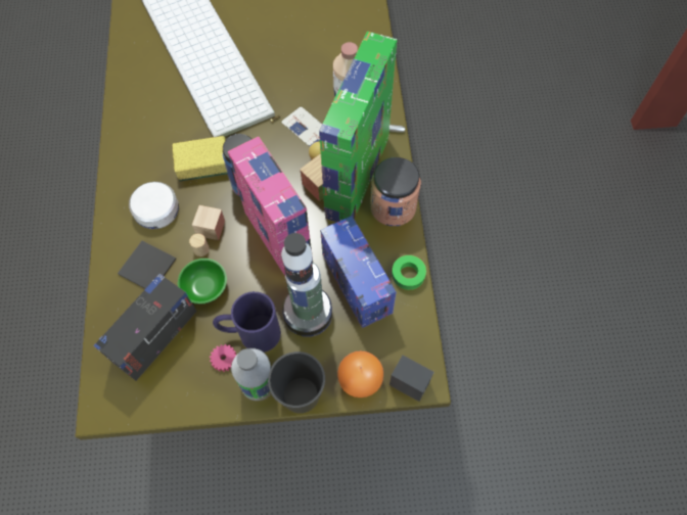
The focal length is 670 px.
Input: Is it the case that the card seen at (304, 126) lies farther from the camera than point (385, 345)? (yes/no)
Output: Yes
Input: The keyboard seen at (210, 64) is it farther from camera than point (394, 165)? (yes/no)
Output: Yes
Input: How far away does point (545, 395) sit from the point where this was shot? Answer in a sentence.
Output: Along the camera's viewing axis, point (545, 395) is 2.01 m out.
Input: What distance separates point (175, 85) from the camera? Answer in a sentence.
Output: The camera is separated from point (175, 85) by 1.38 m.
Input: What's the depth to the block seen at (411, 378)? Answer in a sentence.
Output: In camera coordinates, the block seen at (411, 378) has a depth of 1.04 m.
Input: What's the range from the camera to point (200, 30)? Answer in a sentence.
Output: In camera coordinates, point (200, 30) has a depth of 1.42 m.
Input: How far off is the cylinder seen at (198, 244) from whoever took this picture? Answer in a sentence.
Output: The z-distance from the camera to the cylinder seen at (198, 244) is 1.17 m.
